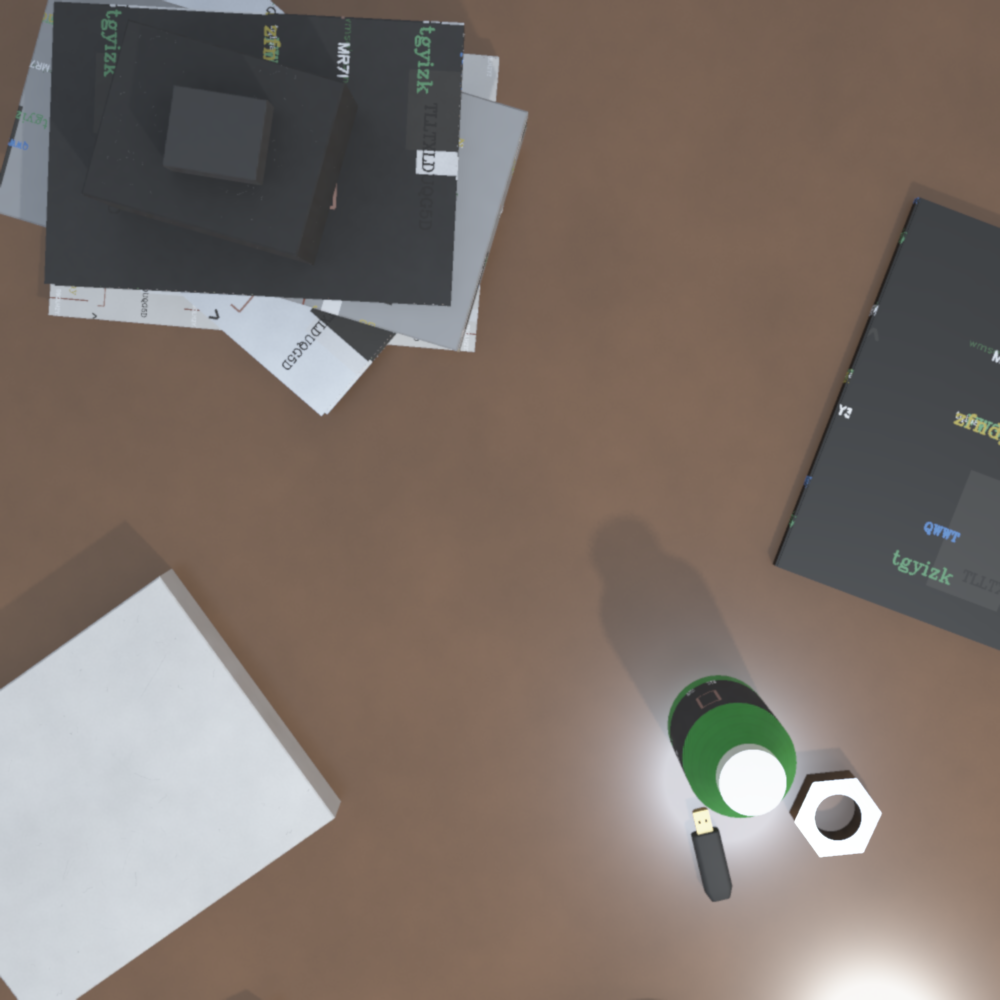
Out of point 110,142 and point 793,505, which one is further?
point 793,505

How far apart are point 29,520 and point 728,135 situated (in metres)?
0.409

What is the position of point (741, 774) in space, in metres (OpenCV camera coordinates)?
(0.108, 0.123, 0.818)

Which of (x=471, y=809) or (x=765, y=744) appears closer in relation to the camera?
(x=765, y=744)

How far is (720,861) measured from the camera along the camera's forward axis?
0.943m

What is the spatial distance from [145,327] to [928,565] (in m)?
0.419

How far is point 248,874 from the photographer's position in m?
0.919

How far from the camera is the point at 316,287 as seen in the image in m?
0.810

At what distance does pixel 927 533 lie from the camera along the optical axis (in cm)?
93.2

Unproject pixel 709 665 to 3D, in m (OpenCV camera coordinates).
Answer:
(0.109, 0.086, 0.947)

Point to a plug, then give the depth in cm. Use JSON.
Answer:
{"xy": [711, 857], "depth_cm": 94.3}

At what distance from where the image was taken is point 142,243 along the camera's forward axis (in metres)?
0.809

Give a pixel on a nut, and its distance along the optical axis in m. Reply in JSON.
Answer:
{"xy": [844, 836], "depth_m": 0.939}

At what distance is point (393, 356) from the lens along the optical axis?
93.5 centimetres

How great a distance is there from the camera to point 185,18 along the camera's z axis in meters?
0.802

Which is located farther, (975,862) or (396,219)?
(975,862)

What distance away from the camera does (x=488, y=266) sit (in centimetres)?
93.2

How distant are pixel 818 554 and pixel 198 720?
1.067 feet

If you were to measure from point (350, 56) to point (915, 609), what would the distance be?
1.306 feet
